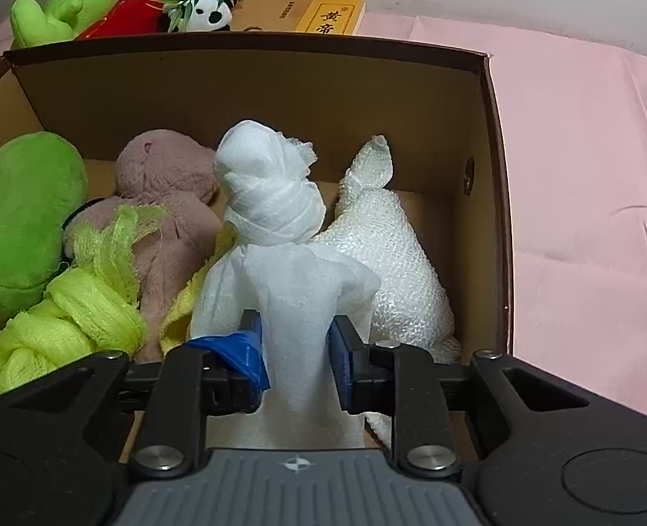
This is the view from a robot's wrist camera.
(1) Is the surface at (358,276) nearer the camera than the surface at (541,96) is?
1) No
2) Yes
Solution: 2
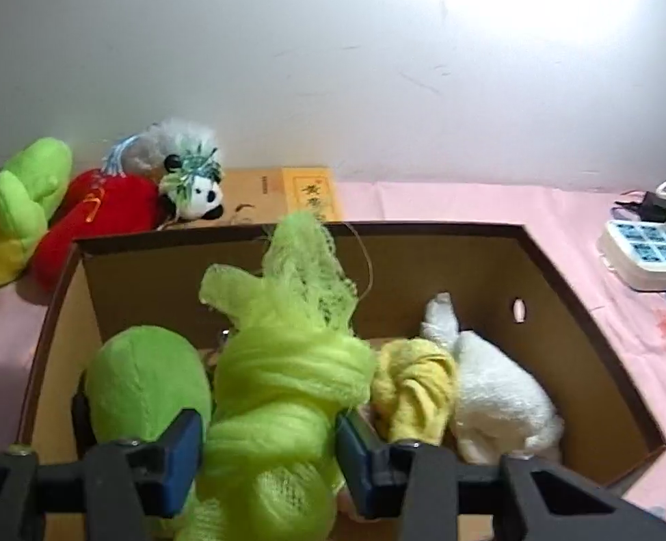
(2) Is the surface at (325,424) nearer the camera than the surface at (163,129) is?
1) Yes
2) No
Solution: 1
